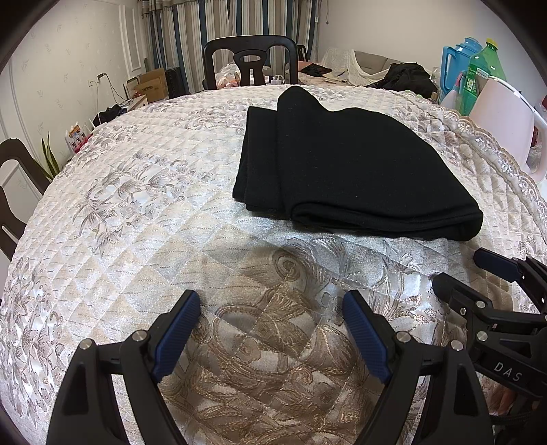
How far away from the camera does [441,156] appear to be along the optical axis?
0.244 metres

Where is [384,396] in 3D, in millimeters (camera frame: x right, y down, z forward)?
(35, 49, 43)

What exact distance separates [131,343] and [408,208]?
0.598 feet

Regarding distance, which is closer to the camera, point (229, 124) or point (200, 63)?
point (229, 124)

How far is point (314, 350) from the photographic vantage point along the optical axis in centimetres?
9.9

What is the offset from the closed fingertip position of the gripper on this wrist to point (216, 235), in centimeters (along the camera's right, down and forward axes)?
(-3.8, -3.5, 1.6)

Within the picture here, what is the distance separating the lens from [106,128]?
338mm

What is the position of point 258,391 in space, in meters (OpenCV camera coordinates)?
(-0.006, 0.079, 0.085)

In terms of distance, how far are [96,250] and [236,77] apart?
1642 mm

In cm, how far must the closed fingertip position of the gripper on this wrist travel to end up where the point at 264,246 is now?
2.9

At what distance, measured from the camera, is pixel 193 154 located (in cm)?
22.0

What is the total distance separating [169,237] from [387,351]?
5.98 inches

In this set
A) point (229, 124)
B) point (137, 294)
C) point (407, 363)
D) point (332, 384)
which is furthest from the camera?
point (229, 124)

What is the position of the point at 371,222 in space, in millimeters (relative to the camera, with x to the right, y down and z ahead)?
(71, -9, 134)

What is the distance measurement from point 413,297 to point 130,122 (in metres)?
0.554

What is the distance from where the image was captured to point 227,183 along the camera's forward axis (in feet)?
0.601

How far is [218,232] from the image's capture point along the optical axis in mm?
148

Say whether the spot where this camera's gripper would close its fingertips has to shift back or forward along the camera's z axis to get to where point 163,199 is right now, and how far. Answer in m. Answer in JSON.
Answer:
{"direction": "forward", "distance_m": 0.042}

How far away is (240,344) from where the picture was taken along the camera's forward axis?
10.1 centimetres

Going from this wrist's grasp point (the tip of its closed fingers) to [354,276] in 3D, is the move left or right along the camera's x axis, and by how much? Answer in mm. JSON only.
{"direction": "right", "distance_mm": 54}

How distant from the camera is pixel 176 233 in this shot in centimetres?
14.7

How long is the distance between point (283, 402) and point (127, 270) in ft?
0.436

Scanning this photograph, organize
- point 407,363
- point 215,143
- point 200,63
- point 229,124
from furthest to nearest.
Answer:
point 200,63
point 229,124
point 215,143
point 407,363

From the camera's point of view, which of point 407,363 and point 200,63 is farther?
point 200,63

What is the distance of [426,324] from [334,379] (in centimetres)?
7.2

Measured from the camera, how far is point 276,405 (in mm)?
80

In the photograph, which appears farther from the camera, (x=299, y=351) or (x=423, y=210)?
(x=423, y=210)
